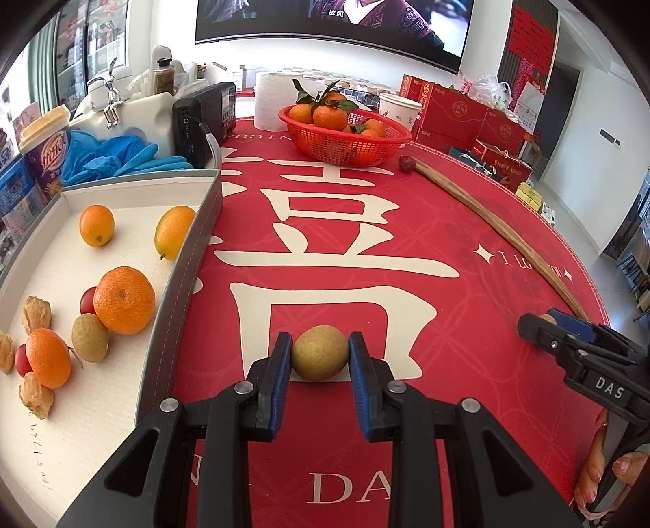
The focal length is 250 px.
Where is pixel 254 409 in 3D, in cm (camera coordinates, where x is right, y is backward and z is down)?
(-2.0, -6.9, 4.1)

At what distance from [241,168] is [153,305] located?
0.637 feet

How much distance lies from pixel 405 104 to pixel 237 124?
28.5 centimetres

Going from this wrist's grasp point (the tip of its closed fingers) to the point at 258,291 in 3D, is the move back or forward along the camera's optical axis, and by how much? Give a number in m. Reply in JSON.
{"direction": "forward", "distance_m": 0.020}

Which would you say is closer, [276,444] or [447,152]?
[276,444]

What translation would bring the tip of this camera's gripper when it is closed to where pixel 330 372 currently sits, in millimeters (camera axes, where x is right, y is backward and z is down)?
(5, 26, 7)

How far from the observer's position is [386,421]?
0.063 m

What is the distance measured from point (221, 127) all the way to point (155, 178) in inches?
5.85

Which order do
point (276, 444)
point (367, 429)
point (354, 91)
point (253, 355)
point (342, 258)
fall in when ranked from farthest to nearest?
1. point (354, 91)
2. point (342, 258)
3. point (253, 355)
4. point (276, 444)
5. point (367, 429)

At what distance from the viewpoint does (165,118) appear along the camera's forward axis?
0.188 m

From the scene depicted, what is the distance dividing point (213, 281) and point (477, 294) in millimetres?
197

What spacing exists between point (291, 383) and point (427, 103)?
1471 mm

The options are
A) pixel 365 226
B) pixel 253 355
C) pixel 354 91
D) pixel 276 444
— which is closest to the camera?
pixel 276 444

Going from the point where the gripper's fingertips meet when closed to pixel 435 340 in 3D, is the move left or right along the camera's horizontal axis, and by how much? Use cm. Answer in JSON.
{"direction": "right", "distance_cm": 7.3}

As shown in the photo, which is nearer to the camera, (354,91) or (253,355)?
(253,355)

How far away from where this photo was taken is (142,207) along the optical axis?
0.614 ft

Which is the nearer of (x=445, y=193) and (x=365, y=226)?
(x=365, y=226)

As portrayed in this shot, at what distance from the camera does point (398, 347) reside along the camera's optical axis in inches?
5.40

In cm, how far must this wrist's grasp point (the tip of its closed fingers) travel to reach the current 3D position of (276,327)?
2.5

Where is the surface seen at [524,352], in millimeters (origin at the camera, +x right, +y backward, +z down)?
(160, -139, 58)

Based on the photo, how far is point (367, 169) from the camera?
0.280 metres

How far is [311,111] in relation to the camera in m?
0.260

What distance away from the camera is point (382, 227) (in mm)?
208

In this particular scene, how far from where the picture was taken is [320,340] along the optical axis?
105 mm

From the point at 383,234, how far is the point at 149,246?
0.619ft

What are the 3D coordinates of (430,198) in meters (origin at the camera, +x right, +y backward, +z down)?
(0.129, -0.259, -0.092)

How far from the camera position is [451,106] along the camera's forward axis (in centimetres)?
99.7
